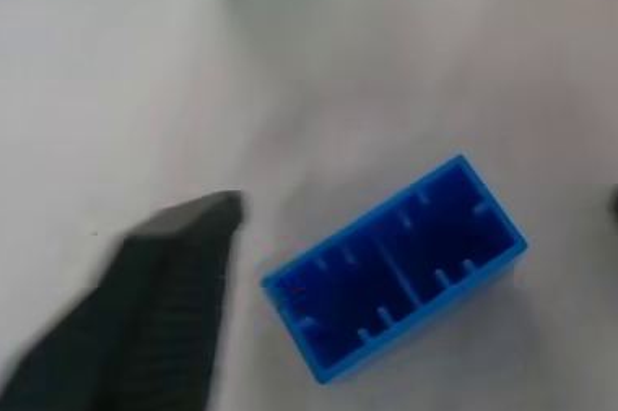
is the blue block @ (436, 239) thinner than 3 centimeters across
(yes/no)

yes

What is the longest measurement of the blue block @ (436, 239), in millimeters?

34 millimeters

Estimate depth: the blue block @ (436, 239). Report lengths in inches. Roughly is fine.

4 inches

